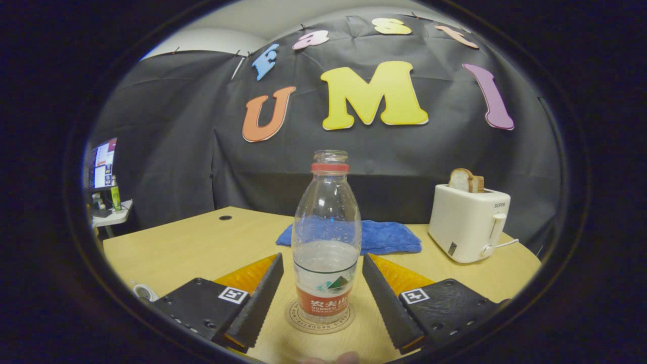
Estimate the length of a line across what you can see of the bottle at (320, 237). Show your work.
Physical span ≈ 5.7 cm
Edges: (291, 237), (361, 237)
Span in pixels = 361 - 291 = 70 px
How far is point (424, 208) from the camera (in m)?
0.470
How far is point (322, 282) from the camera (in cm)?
12.4
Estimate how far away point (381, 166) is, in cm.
49.0
